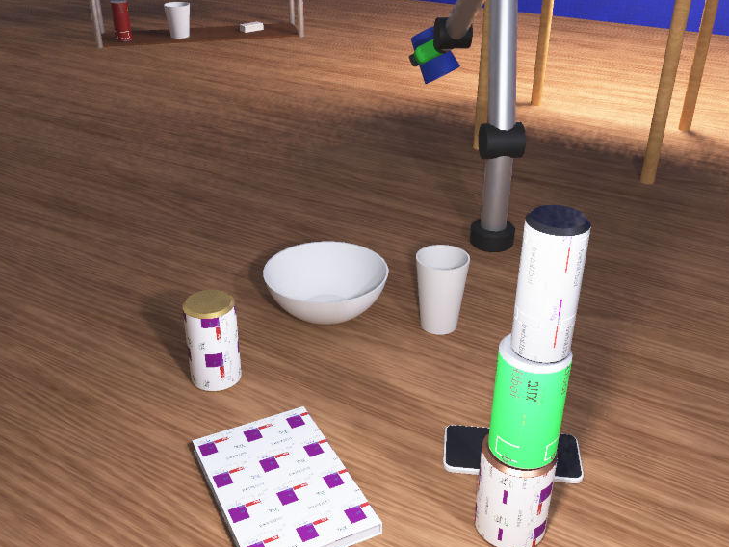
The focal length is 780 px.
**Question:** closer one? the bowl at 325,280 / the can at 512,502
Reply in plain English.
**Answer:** The can sits closer.

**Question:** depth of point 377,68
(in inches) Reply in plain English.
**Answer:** Approximately 94.1 in.

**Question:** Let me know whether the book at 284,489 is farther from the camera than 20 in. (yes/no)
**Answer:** yes

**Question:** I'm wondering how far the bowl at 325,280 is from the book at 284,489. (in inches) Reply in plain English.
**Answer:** approx 17.9 in

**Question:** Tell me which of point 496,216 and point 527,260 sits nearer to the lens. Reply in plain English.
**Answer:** It looks like point 527,260 is nearer.

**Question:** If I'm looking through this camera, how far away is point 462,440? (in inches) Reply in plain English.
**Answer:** Maybe 36.7 in.

